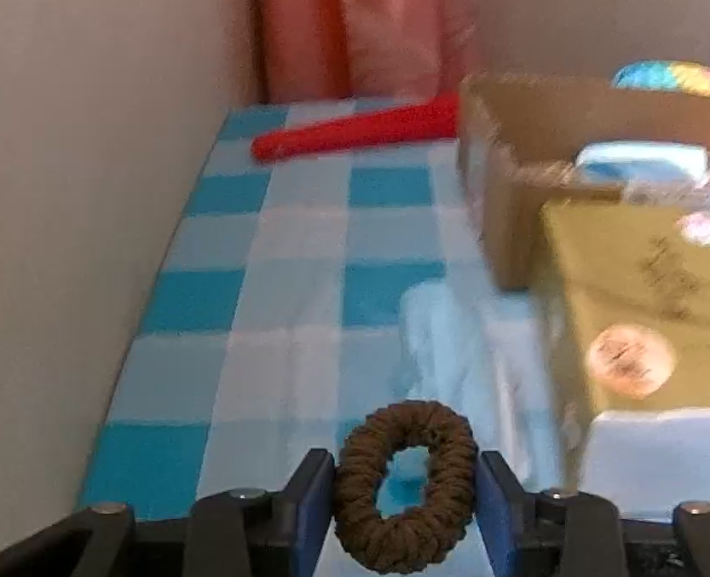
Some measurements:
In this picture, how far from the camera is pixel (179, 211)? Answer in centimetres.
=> 40.6
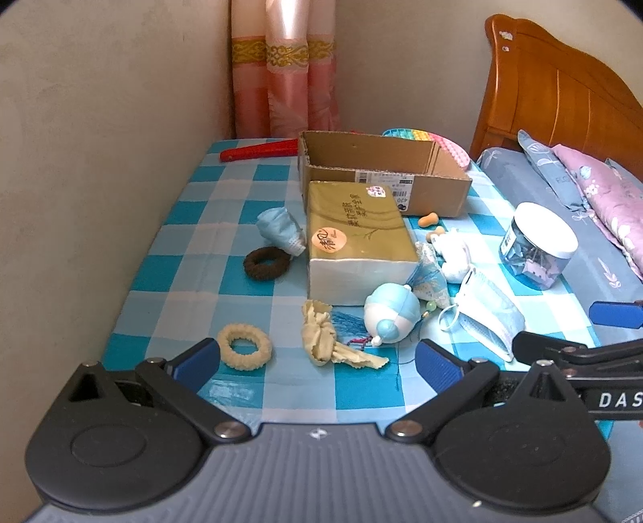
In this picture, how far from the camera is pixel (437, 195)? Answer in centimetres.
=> 36.5
